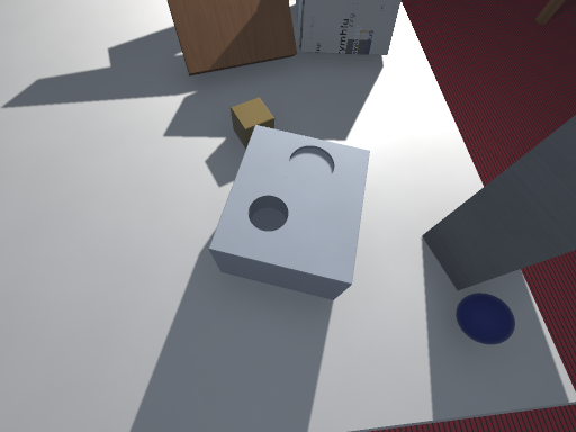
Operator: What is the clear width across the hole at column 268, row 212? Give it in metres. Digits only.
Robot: 0.03
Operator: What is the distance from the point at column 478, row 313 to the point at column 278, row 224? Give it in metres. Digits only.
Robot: 0.17
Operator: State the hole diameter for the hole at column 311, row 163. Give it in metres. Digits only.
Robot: 0.04
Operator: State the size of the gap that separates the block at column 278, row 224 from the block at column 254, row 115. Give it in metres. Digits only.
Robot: 0.02
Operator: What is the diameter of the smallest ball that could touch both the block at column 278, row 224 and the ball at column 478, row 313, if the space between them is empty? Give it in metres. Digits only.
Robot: 0.10
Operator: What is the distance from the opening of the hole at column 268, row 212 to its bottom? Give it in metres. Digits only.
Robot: 0.02
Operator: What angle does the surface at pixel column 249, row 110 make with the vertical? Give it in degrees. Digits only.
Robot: 90
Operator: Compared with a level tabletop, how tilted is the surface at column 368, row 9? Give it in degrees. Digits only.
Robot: 68
